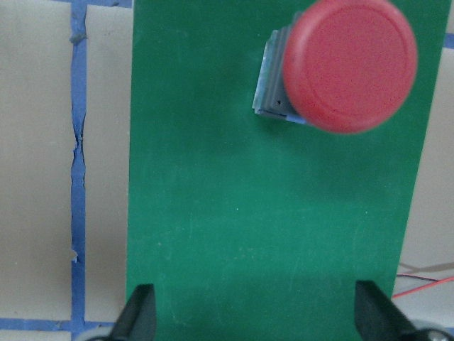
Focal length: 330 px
Please estimate the fingertips' distance from the red cap @ x=347, y=65. [inches] Tell me briefly.
My estimate: 4.4 inches.
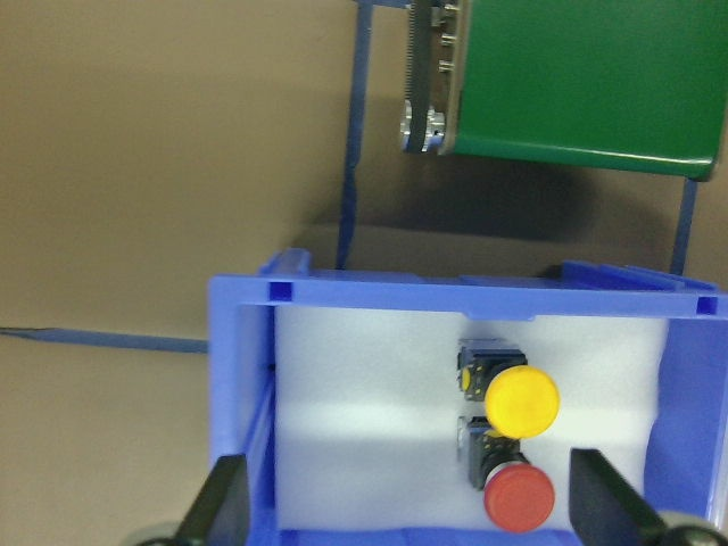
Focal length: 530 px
Please estimate the fingertips' distance from the red button @ x=519, y=496. [inches] Tell me briefly.
My estimate: 5.7 inches.
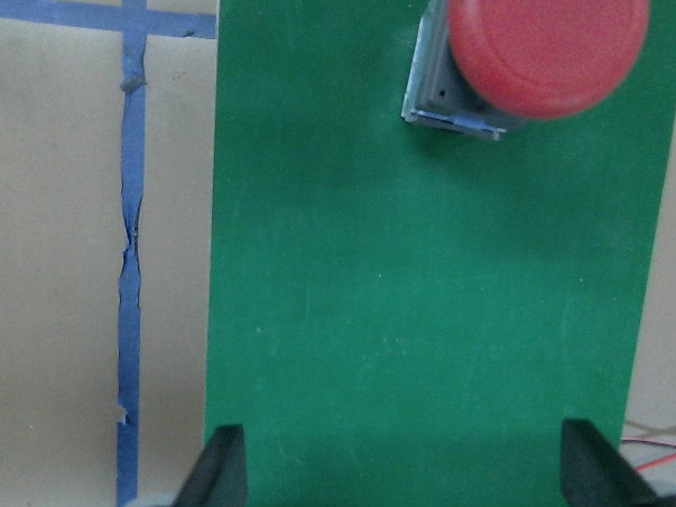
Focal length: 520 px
Please estimate the fingertips' distance from the red button @ x=547, y=43. [inches] Tell me briefly.
My estimate: 4.6 inches.
